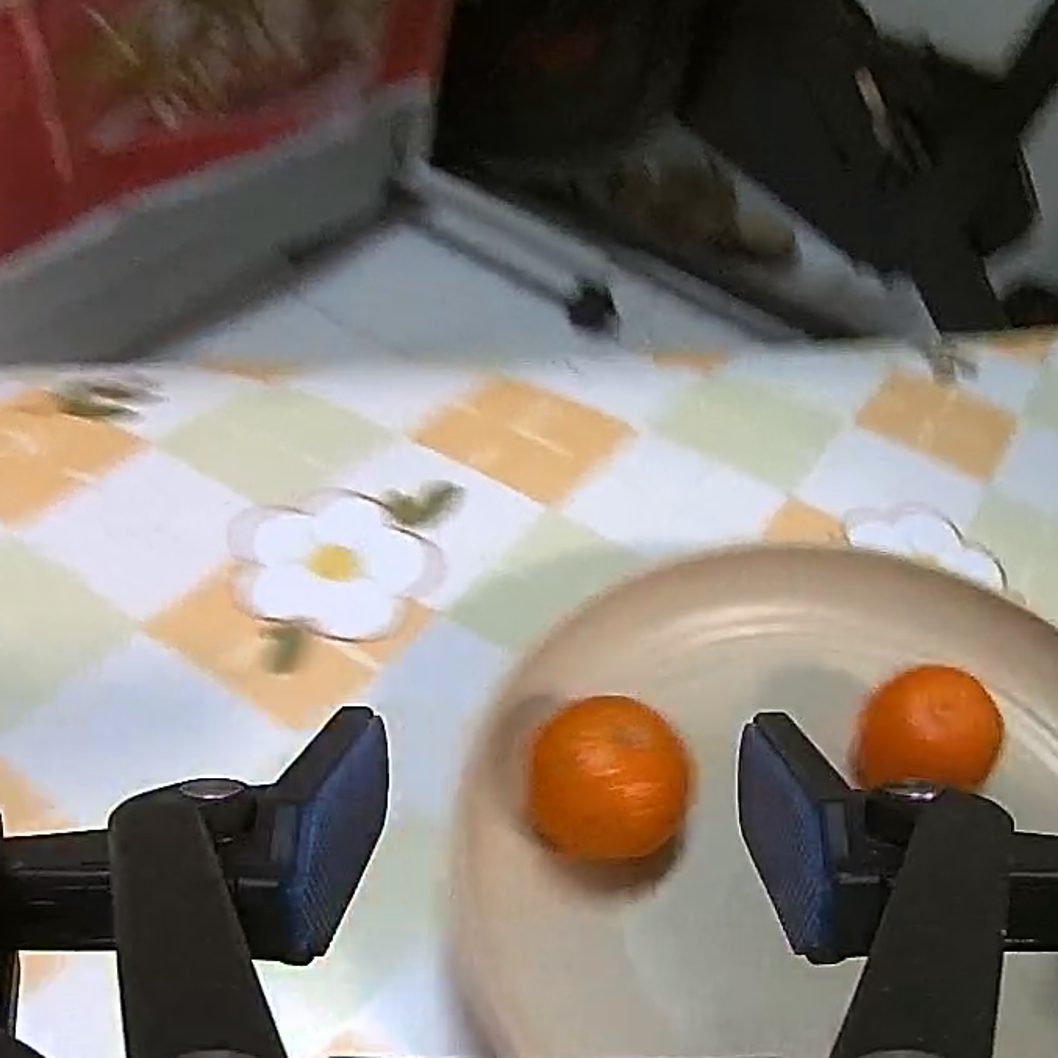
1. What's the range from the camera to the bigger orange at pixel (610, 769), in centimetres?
24.6 cm
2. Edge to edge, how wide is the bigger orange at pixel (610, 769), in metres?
0.036 m
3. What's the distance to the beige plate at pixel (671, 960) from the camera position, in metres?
0.244 m
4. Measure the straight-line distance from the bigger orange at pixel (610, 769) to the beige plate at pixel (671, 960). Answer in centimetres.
4.7 cm
